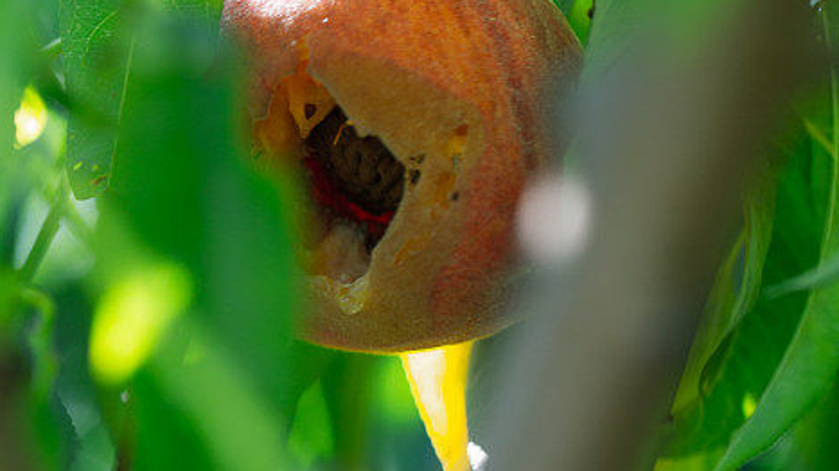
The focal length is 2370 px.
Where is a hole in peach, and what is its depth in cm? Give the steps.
Location: (335, 175)
Endpoints: (295, 72), (358, 306)
Size in the image = √((358 - 295)² + (306 - 72)²) = 242 px
Real size ≈ 4.1 cm
Depth = focal length × real size / size in the image = 2370 × 4.1 / 242 = 40.2 cm
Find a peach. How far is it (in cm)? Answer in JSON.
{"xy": [401, 123], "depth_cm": 38.6}
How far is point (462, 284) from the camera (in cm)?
39.8
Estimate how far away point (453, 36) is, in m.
0.386
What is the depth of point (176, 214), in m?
0.266
